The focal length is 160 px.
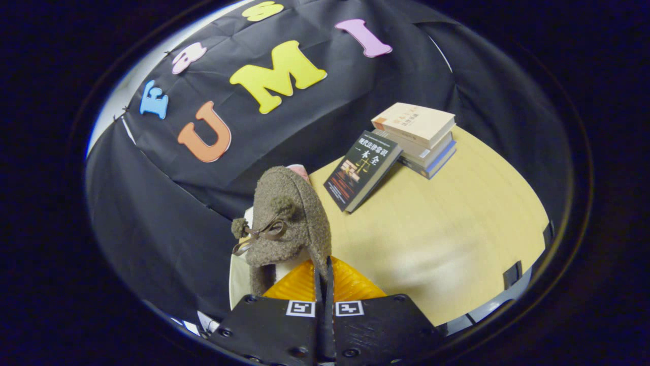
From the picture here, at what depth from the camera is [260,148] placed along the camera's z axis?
73.0 centimetres

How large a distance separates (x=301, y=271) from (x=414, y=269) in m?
0.32

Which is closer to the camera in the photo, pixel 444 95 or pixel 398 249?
pixel 398 249

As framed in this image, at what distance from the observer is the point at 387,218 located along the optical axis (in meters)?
0.43

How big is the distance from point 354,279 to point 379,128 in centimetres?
60.4

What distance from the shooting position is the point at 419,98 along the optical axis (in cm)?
65.3

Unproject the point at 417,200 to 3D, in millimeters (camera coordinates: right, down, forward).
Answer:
(246, 48, 413)

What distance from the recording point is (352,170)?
526mm

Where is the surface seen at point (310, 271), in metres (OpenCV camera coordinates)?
(-0.015, 0.078, 0.112)

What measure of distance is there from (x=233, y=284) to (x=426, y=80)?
4.273ft

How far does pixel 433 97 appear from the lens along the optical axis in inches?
25.45

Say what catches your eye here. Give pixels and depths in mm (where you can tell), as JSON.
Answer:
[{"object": "brown shoe", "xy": [289, 218]}, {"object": "wooden table", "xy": [447, 228], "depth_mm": 309}]

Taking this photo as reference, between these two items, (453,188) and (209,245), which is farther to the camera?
(209,245)

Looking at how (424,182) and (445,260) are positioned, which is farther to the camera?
(424,182)

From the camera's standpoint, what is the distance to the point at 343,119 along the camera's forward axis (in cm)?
70.0

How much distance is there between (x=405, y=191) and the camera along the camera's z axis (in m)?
0.45

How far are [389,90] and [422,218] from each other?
67.5 centimetres

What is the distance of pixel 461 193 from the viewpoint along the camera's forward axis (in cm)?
33.7
